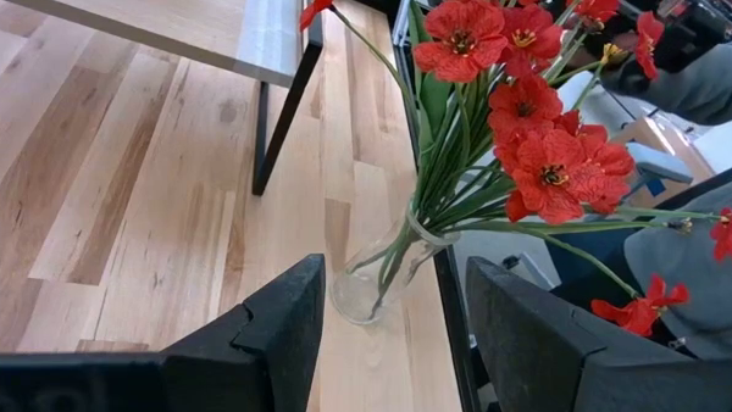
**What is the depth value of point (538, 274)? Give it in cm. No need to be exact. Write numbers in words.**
One hundred seventy-nine centimetres

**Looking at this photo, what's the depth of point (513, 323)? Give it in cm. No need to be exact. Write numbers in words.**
Eight centimetres

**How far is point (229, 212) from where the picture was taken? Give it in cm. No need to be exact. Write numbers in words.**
Thirty-eight centimetres

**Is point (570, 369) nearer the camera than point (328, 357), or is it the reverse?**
Point (570, 369)

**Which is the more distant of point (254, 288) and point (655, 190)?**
Point (655, 190)

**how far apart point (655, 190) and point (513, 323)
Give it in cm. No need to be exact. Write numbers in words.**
Two hundred eighty-seven centimetres

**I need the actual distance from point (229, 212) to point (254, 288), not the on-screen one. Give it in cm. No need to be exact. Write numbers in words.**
Eight centimetres

